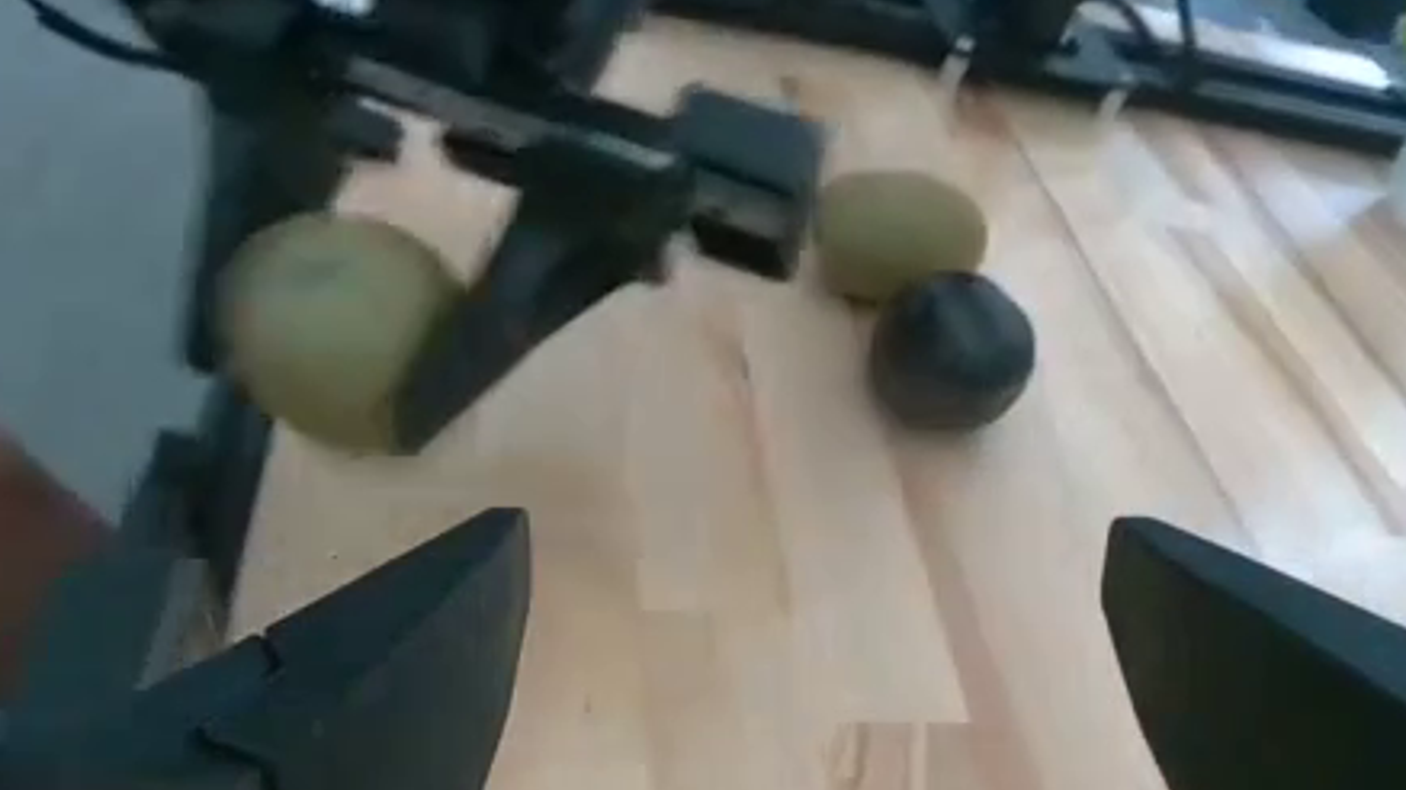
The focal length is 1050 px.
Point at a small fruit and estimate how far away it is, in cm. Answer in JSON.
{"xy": [338, 287], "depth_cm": 21.7}
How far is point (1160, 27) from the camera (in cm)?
70.7
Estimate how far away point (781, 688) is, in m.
0.284
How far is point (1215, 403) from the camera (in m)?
0.439
